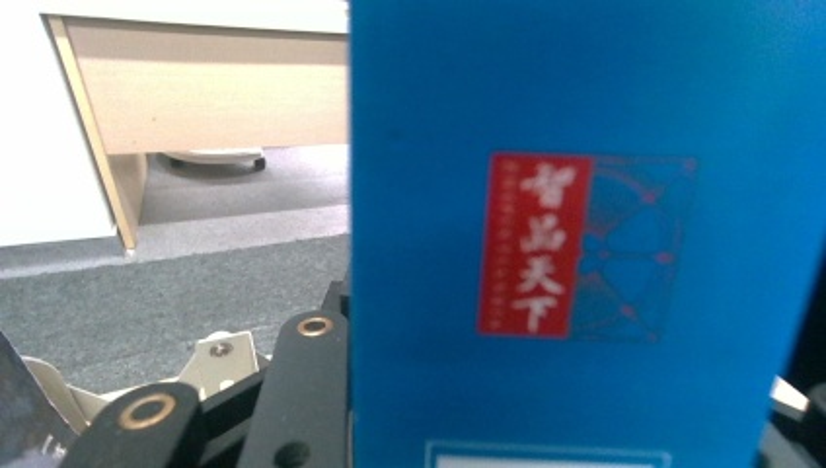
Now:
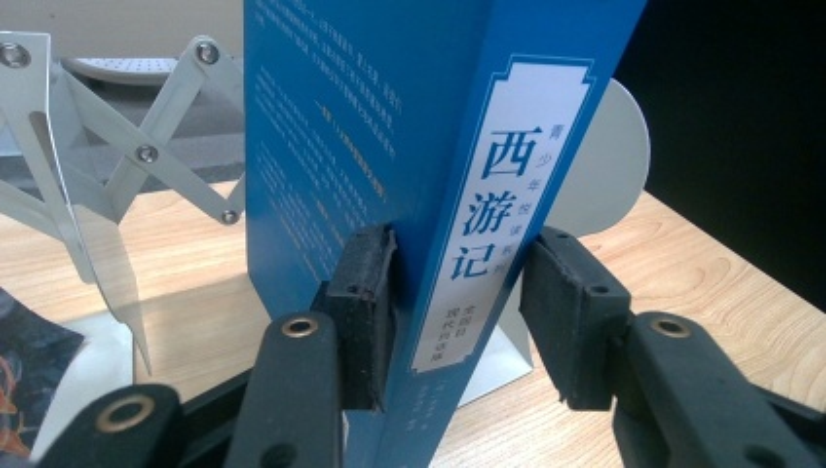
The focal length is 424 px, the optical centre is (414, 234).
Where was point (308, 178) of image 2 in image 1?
out of view
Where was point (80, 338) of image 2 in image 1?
out of view
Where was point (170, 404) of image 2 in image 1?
on the gripper
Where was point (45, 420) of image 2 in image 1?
out of view
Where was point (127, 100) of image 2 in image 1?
[201, 178]
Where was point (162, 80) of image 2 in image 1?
[239, 160]
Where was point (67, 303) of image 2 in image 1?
out of view
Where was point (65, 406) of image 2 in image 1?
out of view
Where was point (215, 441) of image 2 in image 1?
on the gripper
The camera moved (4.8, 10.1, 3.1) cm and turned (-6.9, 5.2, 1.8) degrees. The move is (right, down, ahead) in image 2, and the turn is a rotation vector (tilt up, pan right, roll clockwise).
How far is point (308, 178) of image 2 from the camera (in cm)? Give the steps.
Same point in image 1: out of view, so can't triangulate
Depth: about 15.5 cm
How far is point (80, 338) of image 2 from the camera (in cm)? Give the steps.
Same point in image 1: out of view, so can't triangulate
Depth: about 22.4 cm
